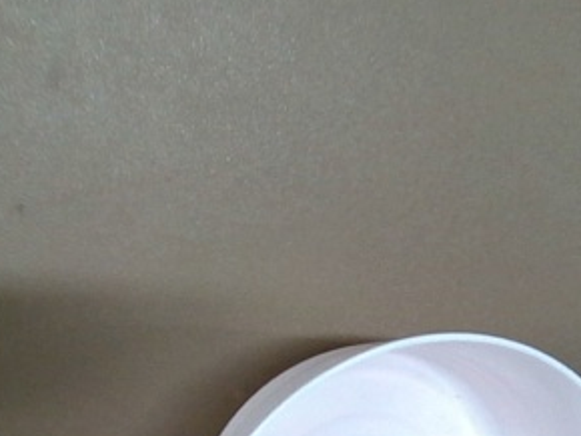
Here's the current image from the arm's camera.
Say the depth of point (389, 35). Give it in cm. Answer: around 20.7 cm
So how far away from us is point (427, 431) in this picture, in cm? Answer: around 20.9 cm
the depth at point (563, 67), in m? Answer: around 0.224 m
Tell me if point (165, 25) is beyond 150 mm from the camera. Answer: yep
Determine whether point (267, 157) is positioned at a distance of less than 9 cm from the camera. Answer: nope
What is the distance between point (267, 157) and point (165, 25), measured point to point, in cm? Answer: around 4.0 cm
